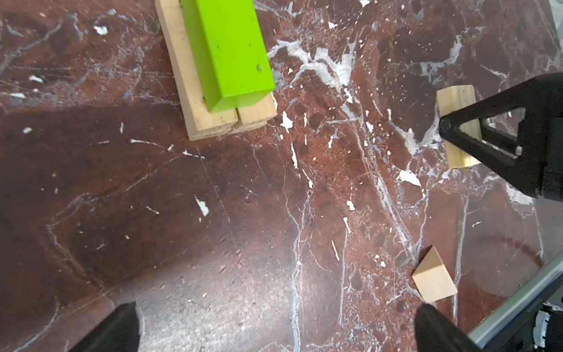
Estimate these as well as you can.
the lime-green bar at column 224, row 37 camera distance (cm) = 13.5
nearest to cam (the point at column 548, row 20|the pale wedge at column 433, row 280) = pale wedge at column 433, row 280
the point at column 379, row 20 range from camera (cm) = 27.0
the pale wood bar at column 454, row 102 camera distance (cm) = 23.0
